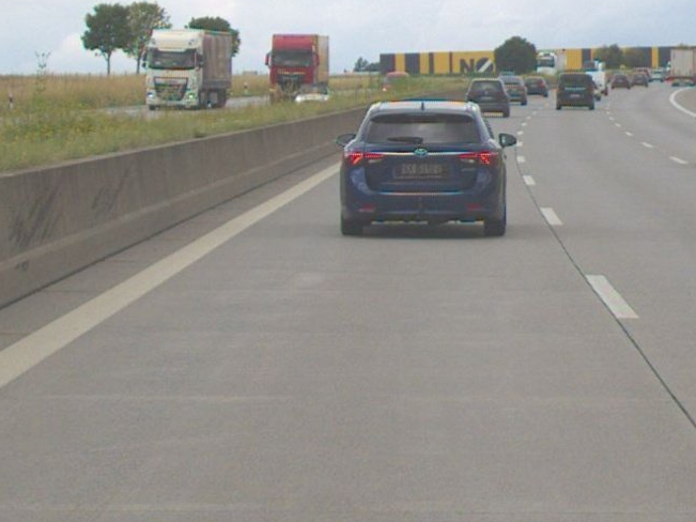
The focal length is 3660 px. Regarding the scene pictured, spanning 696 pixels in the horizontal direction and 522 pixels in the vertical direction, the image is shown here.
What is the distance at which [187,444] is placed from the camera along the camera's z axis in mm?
16099

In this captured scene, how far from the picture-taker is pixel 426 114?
3690cm

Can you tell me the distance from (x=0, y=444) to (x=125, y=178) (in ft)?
59.1

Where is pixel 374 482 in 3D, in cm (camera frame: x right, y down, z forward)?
(11, 86, 1443)

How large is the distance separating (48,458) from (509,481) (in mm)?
2106

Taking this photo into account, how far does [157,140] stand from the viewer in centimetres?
3985

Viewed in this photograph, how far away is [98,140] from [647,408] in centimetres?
1733

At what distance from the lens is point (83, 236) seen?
98.8 ft

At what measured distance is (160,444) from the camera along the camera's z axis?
16095 millimetres

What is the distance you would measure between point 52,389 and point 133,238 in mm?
14824

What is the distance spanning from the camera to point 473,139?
37.2 metres

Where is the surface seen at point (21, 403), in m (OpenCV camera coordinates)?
(-1.60, 0.70, 18.14)

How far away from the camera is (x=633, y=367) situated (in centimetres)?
2065

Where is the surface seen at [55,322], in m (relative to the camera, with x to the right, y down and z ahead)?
(-1.90, 0.40, 23.85)

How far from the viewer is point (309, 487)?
14335 mm

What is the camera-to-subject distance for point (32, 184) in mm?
27297
